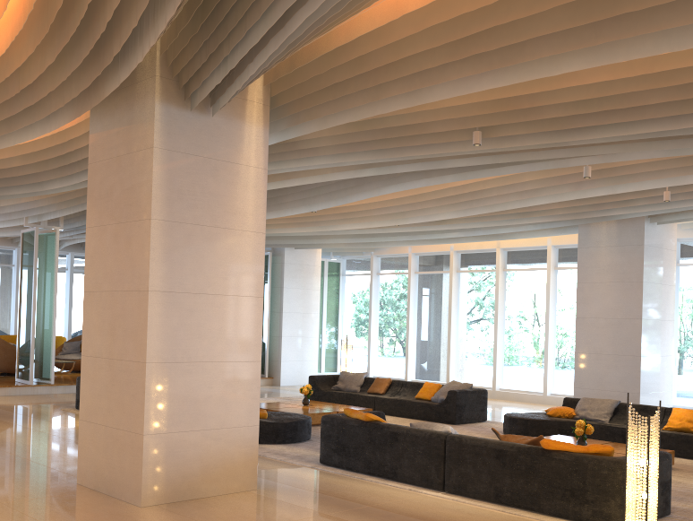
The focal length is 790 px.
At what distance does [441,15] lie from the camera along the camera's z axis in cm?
583

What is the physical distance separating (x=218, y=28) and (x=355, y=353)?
1652 centimetres

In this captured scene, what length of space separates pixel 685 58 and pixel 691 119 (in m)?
0.77

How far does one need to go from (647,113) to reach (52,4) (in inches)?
201

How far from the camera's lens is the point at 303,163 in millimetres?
9574

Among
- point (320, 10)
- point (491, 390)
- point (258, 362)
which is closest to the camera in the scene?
point (320, 10)

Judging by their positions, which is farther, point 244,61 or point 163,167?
point 163,167

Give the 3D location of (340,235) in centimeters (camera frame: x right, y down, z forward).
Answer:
(-13, -57, 1838)

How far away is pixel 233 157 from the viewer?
7599 millimetres

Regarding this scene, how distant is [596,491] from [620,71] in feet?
11.8

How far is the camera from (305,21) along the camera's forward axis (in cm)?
539

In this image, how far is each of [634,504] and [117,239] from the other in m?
4.98

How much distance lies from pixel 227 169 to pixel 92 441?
2.88m

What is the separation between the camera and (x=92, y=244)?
7.75 meters

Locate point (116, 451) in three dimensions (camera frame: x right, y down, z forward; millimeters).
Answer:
(-2084, 1730, 7145)

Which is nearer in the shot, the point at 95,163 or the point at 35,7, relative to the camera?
the point at 35,7

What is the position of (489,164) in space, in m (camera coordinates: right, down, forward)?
(1.74, -1.16, 9.76)

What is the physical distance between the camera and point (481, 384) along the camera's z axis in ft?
61.5

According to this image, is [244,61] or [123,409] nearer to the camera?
[244,61]

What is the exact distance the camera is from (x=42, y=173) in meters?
11.8

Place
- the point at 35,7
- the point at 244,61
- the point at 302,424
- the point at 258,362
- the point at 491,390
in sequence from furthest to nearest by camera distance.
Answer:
the point at 491,390 > the point at 302,424 > the point at 258,362 > the point at 35,7 > the point at 244,61

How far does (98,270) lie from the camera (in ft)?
25.1

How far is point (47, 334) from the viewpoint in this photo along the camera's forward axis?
54.5 feet
